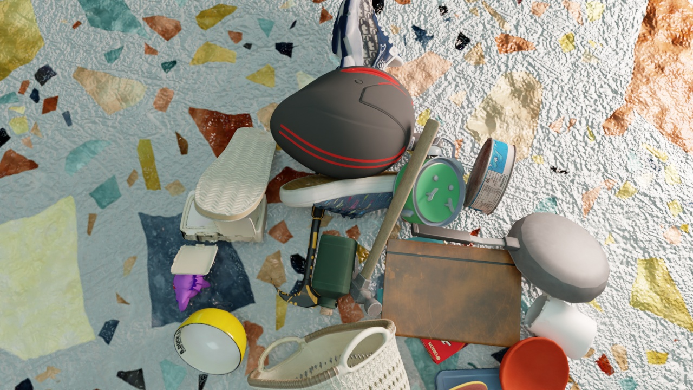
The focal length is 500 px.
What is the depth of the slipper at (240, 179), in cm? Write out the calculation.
Opposite edges: (258, 128), (212, 218)
Physical size across the view ≈ 17.2 cm
Apparent size = sqrt((258 - 212)^2 + (218 - 128)^2) = 101 px
Depth = focal length * physical size / apparent size = 500 * 17.2 / 101 = 85.1 cm
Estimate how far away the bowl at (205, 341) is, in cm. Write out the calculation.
Opposite edges: (174, 341), (246, 341)
Physical size across the view ≈ 12.1 cm
Apparent size = 246 - 174 = 72 px
Depth = focal length * physical size / apparent size = 500 * 12.1 / 72 = 84.0 cm
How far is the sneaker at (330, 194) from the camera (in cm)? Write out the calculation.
Opposite edges: (279, 199), (393, 193)
Physical size across the view ≈ 19.8 cm
Apparent size = sqrt((393 - 279)^2 + (199 - 193)^2) = 114 px
Depth = focal length * physical size / apparent size = 500 * 19.8 / 114 = 86.8 cm
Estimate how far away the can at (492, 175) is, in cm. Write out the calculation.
Opposite edges: (502, 141), (478, 210)
Physical size across the view ≈ 12.7 cm
Apparent size = sqrt((502 - 478)^2 + (210 - 141)^2) = 73 px
Depth = focal length * physical size / apparent size = 500 * 12.7 / 73 = 87.0 cm
